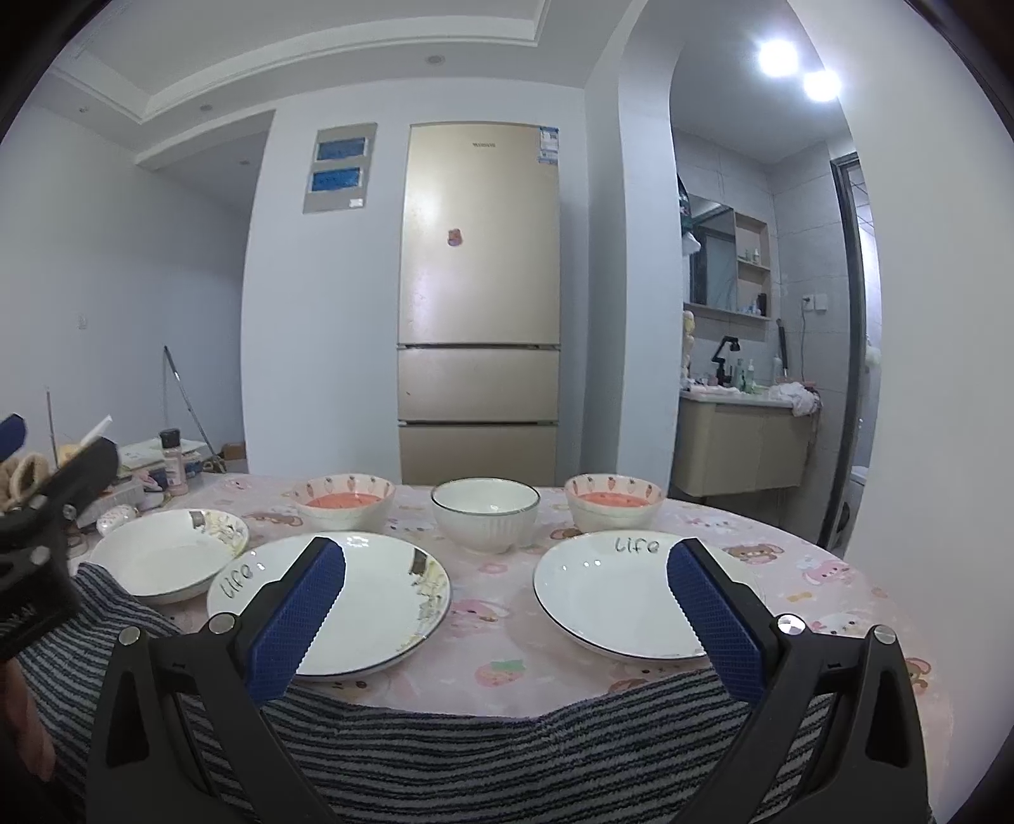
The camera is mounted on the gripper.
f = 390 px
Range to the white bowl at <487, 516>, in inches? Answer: In camera coordinates, the white bowl at <487, 516> has a depth of 14.0 in.
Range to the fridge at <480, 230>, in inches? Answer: In camera coordinates, the fridge at <480, 230> has a depth of 43.8 in.
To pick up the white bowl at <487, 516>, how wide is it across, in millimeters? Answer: The width of the white bowl at <487, 516> is 99 mm.
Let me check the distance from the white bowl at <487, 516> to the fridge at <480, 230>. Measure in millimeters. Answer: A straight line from the white bowl at <487, 516> to the fridge at <480, 230> would be 1036 mm long.
